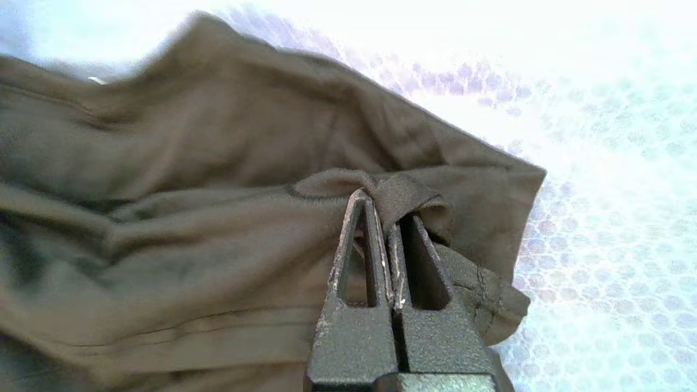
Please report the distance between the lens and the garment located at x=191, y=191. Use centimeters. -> 16.9
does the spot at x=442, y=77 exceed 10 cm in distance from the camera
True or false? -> True
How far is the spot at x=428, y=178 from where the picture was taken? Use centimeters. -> 14.1
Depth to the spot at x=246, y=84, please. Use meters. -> 0.167
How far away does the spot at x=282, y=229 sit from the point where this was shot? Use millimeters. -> 151
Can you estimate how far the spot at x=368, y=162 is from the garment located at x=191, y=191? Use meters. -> 0.087
